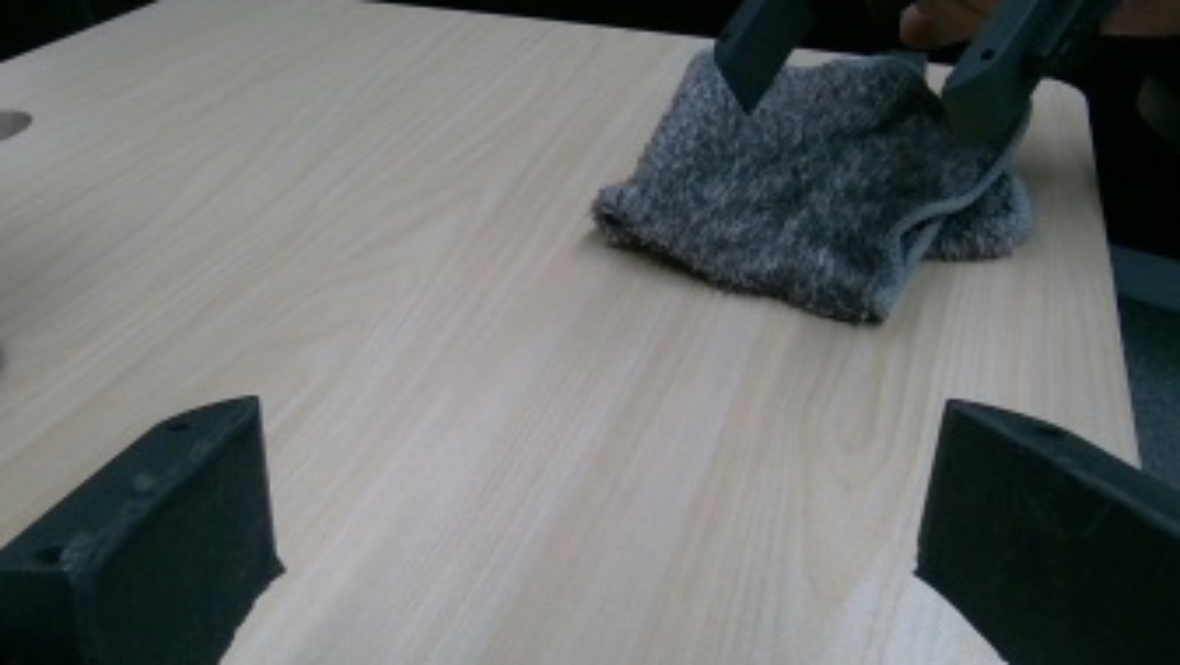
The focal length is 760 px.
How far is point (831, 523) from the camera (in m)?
0.191
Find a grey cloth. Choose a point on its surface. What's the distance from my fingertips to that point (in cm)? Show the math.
Where the fingertips would meet: pixel (593, 432), depth ≈ 11.4 cm
Grey cloth: pixel (800, 197), depth ≈ 27.4 cm
Forward = object depth − fingertip depth = 27.4 − 11.4 = 16.0 cm
Right of the fingertips ≈ 8.8 cm
Down from the fingertips ≈ -7.4 cm
Total distance = √(forward² + right² + down²) = √(16.0² + 8.8² + (-7.4)²) = 19.7 cm
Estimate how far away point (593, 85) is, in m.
0.405
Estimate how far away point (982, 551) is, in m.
0.088
